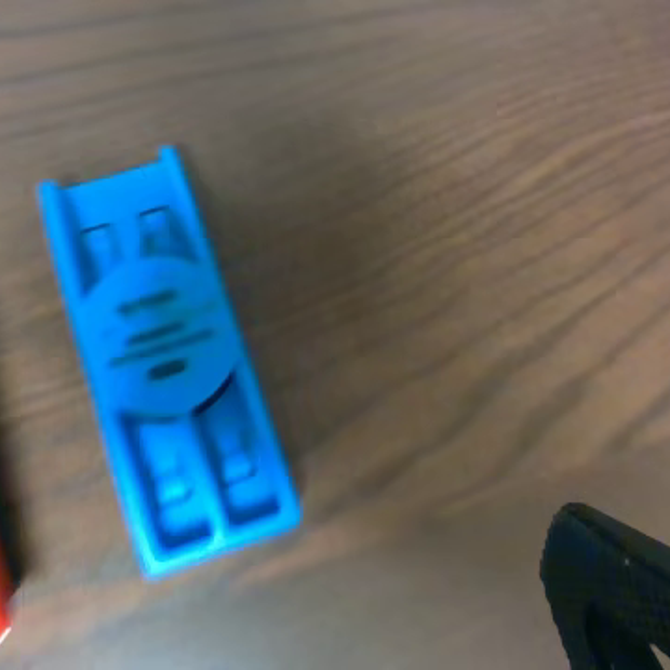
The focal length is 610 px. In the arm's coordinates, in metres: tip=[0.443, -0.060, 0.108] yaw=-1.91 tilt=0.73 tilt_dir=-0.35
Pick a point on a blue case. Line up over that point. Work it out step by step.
Blue case: pixel (207, 494)
Spot straight below the gripper: (251, 537)
Gap right in the image ~ -0.014 m
Gap up in the image ~ 0.013 m
Image right, in the arm's axes = (cos(yaw), sin(yaw)) = (cos(-1.91), sin(-1.91)) = (-0.333, -0.943)
Image up, in the arm's axes = (-sin(yaw), cos(yaw)) = (0.943, -0.333)
Move = gap right * image right + gap up * image up = -0.014 * (-0.333, -0.943) + 0.013 * (0.943, -0.333) = (0.017, 0.009) m
Goal = tip + move = (0.443, -0.060) + (0.017, 0.009) = (0.460, -0.051) m
Distance to move = sqrt(0.017**2 + 0.009**2) = 0.019 m
Lined up already (within 0.02 m)? 0.019 < 0.02, so yes
